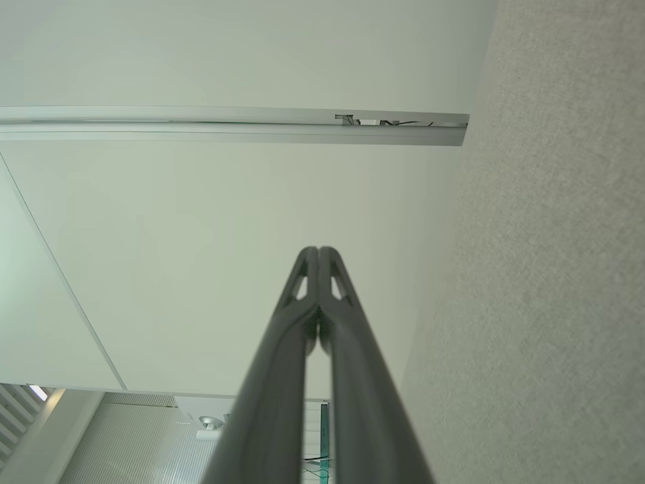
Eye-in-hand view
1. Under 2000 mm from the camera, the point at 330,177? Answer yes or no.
yes
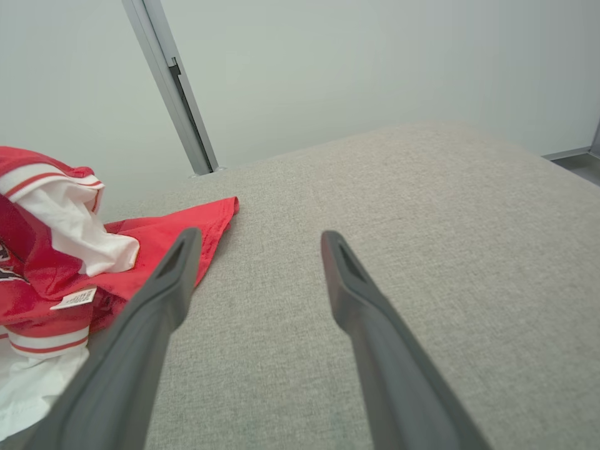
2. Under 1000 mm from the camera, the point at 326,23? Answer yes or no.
yes
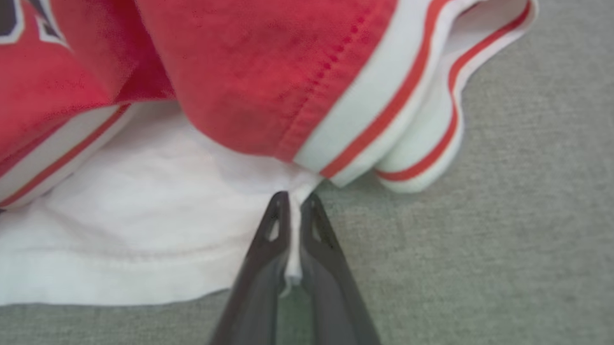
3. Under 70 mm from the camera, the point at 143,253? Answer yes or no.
no
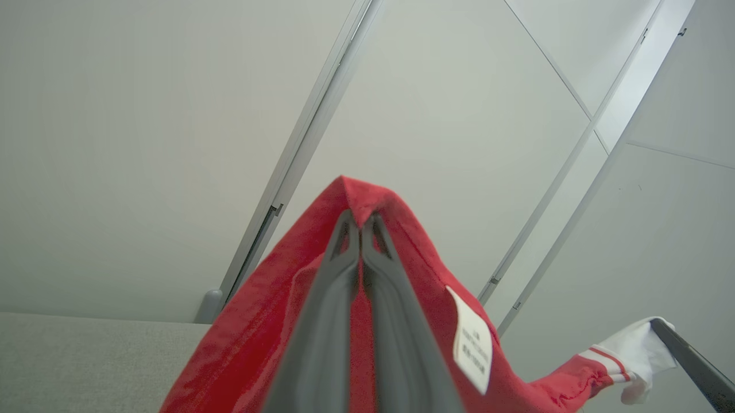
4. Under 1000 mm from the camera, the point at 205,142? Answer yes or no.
yes
